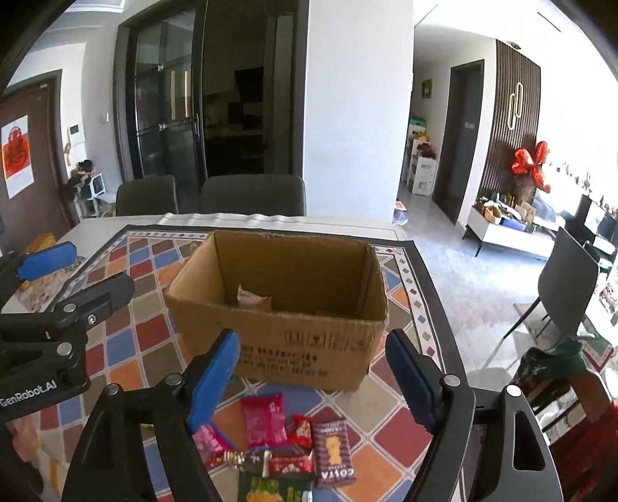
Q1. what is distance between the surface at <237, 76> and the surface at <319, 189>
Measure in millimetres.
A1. 2725 mm.

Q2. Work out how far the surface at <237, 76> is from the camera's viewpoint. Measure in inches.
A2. 98 in.

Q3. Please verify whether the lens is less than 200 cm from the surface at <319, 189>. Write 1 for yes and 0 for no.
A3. 1

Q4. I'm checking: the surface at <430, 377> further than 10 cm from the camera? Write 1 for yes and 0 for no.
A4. 0

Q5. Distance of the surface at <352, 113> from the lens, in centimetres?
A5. 113 cm.

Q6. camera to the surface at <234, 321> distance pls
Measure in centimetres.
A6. 22 cm.

